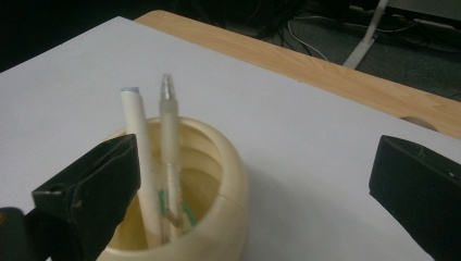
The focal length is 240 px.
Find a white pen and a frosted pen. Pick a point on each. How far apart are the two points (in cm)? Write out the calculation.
White pen: at (173, 171), depth ≈ 14.8 cm
Frosted pen: at (129, 97), depth ≈ 13.2 cm
Offset in the image plane ≈ 4.9 cm
Depth offset = 14.8 − 13.2 = 1.6 cm
Total distance = √(offset in the image plane² + depth offset²) = √(4.9² + 1.6²) = 5.2 cm
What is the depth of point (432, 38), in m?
1.515
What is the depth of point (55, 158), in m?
0.258
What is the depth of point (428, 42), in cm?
148.8
